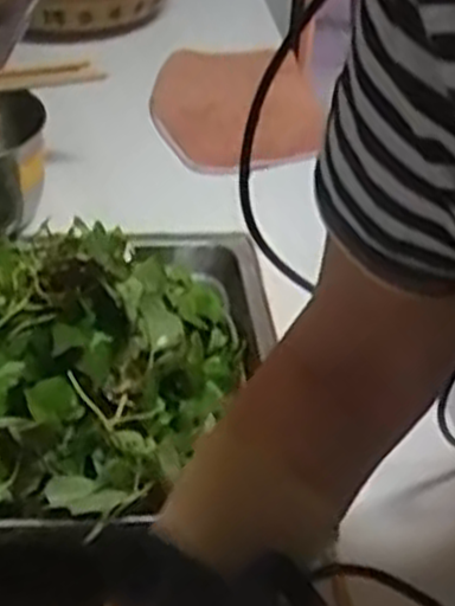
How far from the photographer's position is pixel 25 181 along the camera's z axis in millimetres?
759

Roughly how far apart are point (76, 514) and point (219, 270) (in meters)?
0.285

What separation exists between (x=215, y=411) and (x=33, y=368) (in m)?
0.134

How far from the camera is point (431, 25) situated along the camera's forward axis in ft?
0.886

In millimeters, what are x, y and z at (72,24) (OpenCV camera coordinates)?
(-191, -345, 1109)

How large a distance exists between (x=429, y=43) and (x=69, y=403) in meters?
0.398

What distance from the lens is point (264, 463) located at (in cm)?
41.7

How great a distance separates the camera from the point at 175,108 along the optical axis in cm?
98.7

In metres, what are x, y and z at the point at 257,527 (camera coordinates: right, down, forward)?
(0.013, 0.097, 0.407)

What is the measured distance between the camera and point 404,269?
14.11 inches

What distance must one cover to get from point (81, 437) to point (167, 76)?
0.550 m

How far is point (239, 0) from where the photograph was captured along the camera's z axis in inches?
58.16

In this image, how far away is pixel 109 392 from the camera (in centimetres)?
62.9

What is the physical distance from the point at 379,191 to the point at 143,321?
1.020 feet

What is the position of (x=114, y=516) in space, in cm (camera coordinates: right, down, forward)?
(-7.0, 13.1, 57.2)

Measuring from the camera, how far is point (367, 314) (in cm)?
43.0

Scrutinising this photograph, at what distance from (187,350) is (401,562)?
197mm

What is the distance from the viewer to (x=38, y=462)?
0.600m
